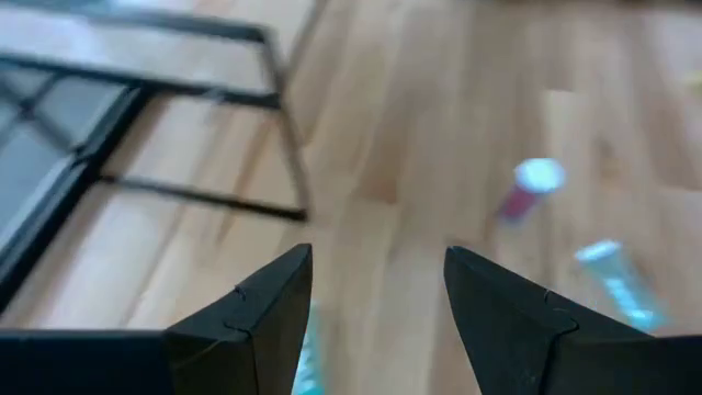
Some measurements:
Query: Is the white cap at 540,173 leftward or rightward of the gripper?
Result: right
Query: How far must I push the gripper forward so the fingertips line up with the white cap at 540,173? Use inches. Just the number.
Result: 5.8
